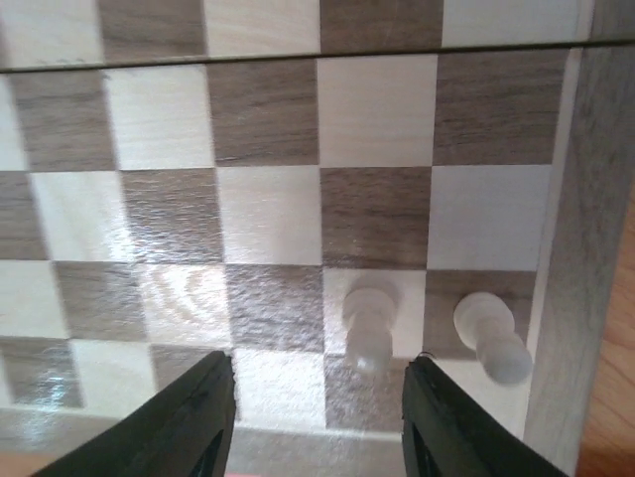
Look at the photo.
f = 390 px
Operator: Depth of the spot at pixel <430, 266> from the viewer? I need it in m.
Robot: Close to 0.113 metres.
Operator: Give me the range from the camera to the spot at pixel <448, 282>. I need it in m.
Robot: I'd estimate 0.113 metres.
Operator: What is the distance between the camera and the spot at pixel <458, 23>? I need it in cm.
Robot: Estimated at 9.5 centimetres.
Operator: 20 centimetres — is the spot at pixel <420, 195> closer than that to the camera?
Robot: Yes
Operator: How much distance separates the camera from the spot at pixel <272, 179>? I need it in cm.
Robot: That's 11.2 centimetres.
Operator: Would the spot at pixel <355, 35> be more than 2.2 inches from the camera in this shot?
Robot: Yes
